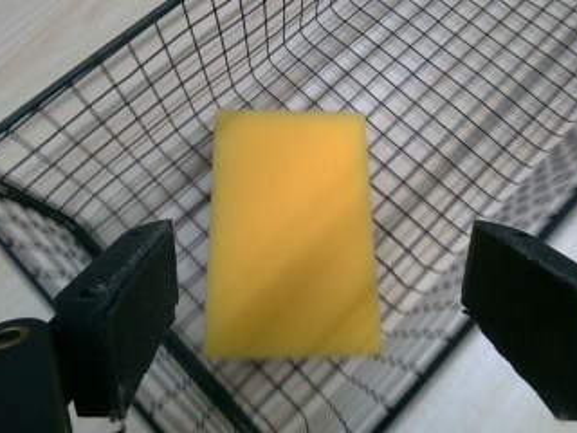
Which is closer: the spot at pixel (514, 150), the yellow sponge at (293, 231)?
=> The yellow sponge at (293, 231).
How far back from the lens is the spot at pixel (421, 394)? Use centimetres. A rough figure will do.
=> 18 centimetres.
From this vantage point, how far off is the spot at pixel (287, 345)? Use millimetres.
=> 146 millimetres.
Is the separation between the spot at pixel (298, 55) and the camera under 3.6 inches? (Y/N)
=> N.
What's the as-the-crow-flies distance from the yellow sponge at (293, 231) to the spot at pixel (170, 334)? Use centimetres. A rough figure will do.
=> 8 centimetres.
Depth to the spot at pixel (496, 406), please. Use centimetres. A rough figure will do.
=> 18 centimetres.
